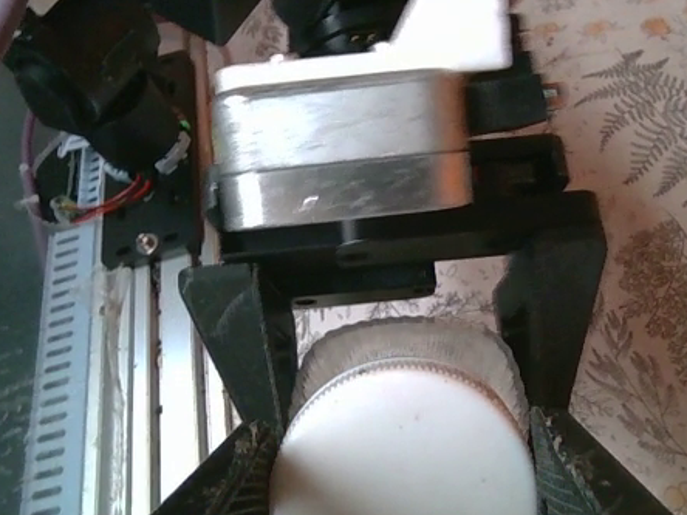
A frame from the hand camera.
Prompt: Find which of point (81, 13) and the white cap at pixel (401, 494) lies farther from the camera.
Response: Point (81, 13)

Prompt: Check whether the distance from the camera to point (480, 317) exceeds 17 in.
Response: Nope

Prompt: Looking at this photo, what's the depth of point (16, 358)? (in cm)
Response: 41.3 cm

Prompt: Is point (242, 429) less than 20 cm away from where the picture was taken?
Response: Yep

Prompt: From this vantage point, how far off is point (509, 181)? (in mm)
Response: 157 mm

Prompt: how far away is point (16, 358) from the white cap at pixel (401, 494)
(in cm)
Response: 39.7 cm

